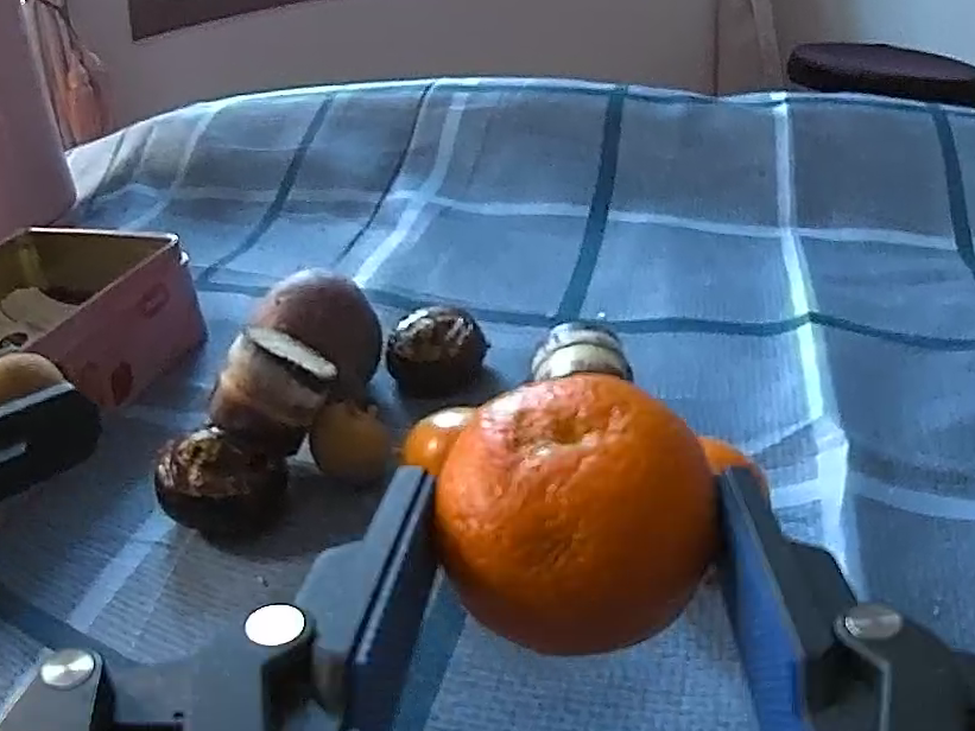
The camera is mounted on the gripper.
If a gradient fades the image to black at its top edge, which of the small brown oval fruit seen at (20,374) or the large round orange seen at (575,502) would be dimmed more?
=> the small brown oval fruit
Suppose the camera were aimed squarely at the small brown oval fruit seen at (20,374). Which way, right or left, should it pan to center the large round orange seen at (575,502)?
=> right
Tapping the small brown oval fruit seen at (20,374) on its left edge sends it which way, away from the centre or toward the centre of the image?
=> toward the centre
